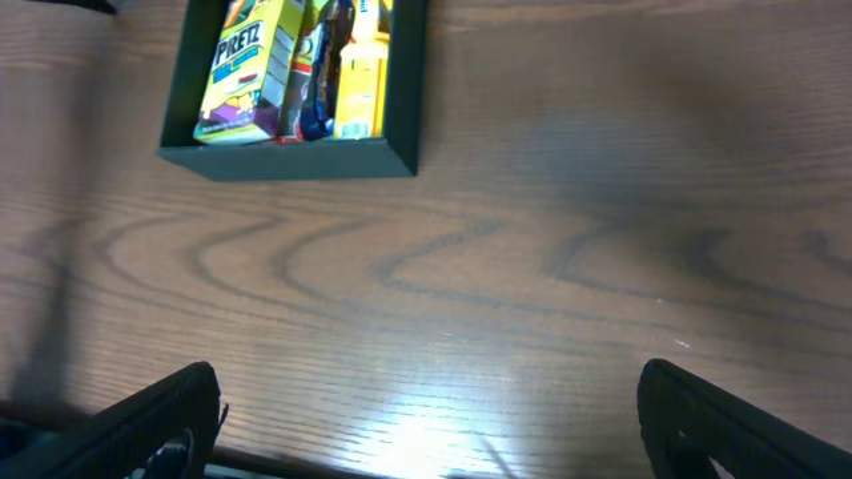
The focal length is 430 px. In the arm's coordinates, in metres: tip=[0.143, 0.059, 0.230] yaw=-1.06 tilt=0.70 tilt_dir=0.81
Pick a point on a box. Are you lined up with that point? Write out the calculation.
Box: pixel (377, 157)
Where the gripper would land if lowered straight down: (501, 357)
Error right in the picture ≈ -0.086 m
Error up in the picture ≈ 0.151 m
Picture right, in the arm's axes = (cos(yaw), sin(yaw)) = (cos(-1.06), sin(-1.06)) = (0.489, -0.872)
Picture up, in the arm's axes = (-sin(yaw), cos(yaw)) = (0.872, 0.489)
Move = error right × picture right + error up × picture up = -0.086 × (0.489, -0.872) + 0.151 × (0.872, 0.489) = (0.090, 0.149) m
Goal = tip + move = (0.143, 0.059) + (0.090, 0.149) = (0.233, 0.208) m
Length of the move = √(0.090² + 0.149²) = 0.174 m
Lined up (within 0.02 m)? 0.174 ≥ 0.02, so no
